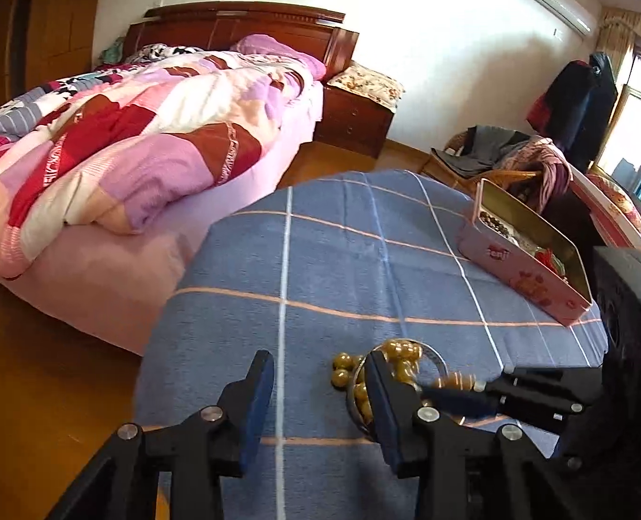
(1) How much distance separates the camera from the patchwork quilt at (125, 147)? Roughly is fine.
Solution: 38 centimetres.
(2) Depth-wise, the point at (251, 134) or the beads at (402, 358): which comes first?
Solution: The beads at (402, 358).
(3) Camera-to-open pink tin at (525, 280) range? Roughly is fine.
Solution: 27 centimetres.
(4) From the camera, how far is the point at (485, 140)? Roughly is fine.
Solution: 129 centimetres.
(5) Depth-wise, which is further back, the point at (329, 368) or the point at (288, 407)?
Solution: The point at (329, 368).
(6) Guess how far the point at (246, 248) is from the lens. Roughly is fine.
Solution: 21 centimetres.
